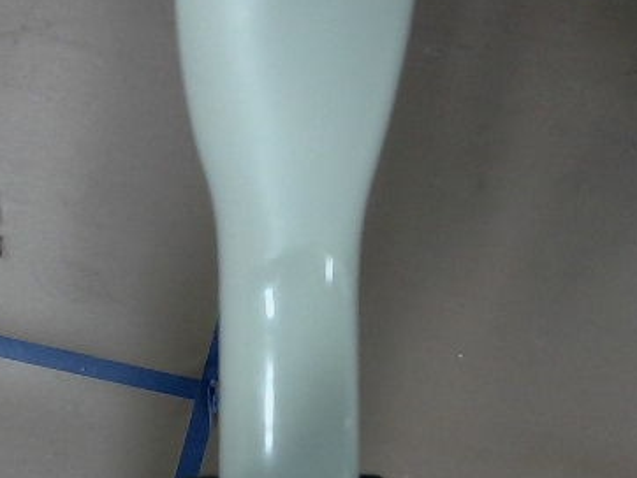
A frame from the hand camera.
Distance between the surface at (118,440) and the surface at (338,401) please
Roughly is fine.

Just about 25cm.

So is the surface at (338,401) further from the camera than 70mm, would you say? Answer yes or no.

Yes.

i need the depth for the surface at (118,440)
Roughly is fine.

It's roughly 36cm from the lens.

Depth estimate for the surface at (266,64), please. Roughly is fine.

Roughly 13cm from the viewpoint.

